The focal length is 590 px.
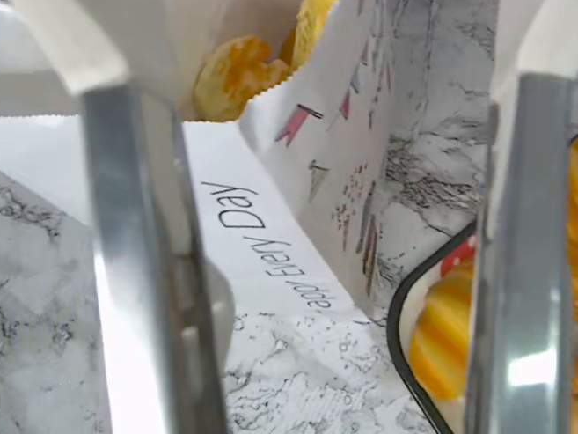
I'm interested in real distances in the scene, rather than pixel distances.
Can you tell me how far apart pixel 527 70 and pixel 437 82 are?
0.435 m

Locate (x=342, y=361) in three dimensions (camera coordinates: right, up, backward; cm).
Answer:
(3.9, -8.9, -43.2)

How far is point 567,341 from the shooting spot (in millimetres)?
63

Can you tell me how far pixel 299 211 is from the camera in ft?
0.837

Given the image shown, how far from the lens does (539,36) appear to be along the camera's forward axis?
0.059 m

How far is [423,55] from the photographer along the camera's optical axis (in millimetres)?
486

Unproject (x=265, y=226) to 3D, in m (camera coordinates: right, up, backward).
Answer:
(-0.009, -0.002, -0.268)

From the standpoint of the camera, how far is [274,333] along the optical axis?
45.3 centimetres

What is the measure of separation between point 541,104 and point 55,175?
224 millimetres

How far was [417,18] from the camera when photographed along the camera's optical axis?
50.0 centimetres

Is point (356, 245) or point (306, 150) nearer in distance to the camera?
point (306, 150)

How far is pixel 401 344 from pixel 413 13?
26.8 centimetres

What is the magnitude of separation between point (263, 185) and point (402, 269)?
0.231 m

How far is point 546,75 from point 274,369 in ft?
1.319

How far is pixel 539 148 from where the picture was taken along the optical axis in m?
0.061

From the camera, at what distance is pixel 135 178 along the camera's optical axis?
0.068 metres

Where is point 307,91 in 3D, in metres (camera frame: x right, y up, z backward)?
(0.007, 0.042, -0.205)

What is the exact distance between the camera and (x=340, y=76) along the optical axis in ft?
0.744

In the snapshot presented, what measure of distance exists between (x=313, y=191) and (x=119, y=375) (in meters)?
0.192
